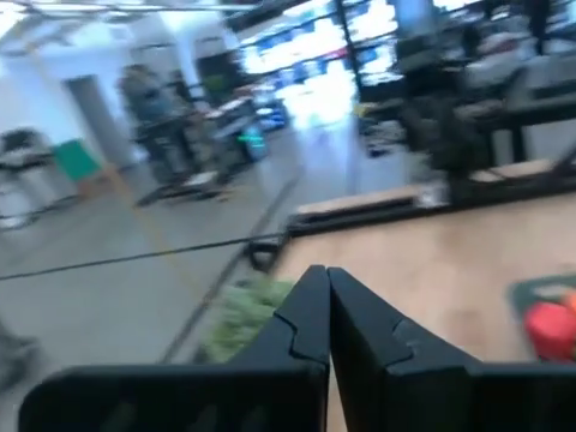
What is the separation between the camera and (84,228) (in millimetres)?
5131

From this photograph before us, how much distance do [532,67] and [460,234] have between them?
83.4 cm

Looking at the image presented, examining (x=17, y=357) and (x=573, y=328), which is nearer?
(x=573, y=328)

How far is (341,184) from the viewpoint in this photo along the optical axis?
3.560 meters

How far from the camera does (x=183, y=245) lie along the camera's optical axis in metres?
3.487

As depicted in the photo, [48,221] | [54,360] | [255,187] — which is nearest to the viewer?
[54,360]

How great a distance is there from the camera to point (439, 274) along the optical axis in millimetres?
590

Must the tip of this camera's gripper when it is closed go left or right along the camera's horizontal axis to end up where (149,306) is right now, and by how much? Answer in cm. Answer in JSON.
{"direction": "left", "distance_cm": 97.1}

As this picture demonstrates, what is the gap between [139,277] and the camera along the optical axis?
3.196 meters

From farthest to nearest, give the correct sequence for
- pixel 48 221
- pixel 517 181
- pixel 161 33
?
pixel 48 221, pixel 161 33, pixel 517 181

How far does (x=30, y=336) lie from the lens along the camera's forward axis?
112.01 inches

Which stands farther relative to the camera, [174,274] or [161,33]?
[161,33]

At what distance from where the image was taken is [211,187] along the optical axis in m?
4.642

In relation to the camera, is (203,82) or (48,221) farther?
(48,221)

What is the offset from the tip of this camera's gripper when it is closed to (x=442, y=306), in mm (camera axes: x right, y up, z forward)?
(199, -104, 417)

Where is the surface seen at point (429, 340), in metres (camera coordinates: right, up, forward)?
(0.024, -0.021, 0.066)

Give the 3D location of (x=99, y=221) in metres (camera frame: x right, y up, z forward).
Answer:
(-2.493, -0.072, 5.144)

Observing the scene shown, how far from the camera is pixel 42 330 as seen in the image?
2.864 meters

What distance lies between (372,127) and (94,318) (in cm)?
283.3

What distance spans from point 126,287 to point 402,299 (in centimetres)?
296.2

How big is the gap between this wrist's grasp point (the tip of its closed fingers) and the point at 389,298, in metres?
0.502

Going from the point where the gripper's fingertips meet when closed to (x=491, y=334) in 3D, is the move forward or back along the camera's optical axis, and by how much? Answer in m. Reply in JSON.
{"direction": "forward", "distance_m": 0.348}

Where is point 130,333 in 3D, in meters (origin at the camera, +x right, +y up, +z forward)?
(-0.997, -0.739, 2.452)

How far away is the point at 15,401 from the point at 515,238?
2.569 m

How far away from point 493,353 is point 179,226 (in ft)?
12.539

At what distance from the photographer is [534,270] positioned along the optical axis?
20.87 inches

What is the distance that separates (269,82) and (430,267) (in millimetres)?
4931
